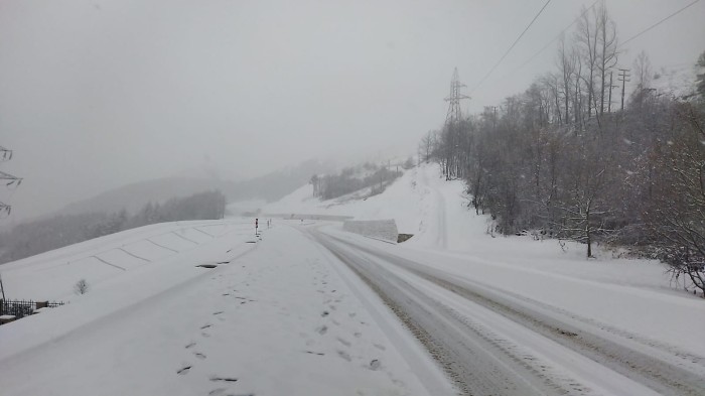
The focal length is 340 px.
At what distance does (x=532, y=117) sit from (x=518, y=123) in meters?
2.32

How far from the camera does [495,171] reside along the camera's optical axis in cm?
3120

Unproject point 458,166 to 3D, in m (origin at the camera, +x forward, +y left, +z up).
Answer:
(62.53, -19.52, 5.74)

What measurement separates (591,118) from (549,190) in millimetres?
27151

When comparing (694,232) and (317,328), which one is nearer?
(317,328)

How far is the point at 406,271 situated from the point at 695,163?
9.22m

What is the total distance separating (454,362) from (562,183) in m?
22.2

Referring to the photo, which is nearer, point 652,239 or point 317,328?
point 317,328

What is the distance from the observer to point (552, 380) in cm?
344

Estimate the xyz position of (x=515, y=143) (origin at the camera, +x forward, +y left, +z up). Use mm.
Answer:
(32344, -15455, 5167)

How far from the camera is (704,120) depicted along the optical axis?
35.2 ft

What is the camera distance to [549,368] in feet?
12.2

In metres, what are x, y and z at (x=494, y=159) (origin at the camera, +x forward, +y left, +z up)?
(31.75, -13.20, 3.57)

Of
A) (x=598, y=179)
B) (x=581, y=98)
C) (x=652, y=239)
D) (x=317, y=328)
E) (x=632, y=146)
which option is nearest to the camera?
(x=317, y=328)

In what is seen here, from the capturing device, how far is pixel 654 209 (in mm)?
12328

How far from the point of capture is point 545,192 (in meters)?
24.3

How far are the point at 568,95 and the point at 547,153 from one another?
28.8 meters

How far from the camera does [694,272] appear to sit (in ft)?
35.0

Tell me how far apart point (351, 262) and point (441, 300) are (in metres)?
6.25

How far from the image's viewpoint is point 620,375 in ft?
11.6

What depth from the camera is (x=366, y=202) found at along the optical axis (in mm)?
75812

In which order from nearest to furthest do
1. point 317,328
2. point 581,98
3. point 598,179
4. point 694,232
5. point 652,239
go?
1. point 317,328
2. point 694,232
3. point 652,239
4. point 598,179
5. point 581,98
